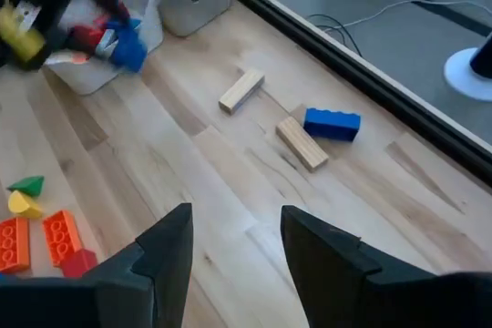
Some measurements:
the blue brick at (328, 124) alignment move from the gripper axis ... Right 13.2cm, down 2.3cm.
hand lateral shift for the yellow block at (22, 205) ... Left 25.3cm.
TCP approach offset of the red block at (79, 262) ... 17.8cm.
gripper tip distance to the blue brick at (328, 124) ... 29.0cm.
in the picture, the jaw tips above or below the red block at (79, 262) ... Above.
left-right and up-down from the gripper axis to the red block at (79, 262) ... Left 15.9cm, down 16.4cm.
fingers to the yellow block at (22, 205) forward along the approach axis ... 24.0cm.
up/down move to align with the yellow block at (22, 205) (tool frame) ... Down 12.5cm.
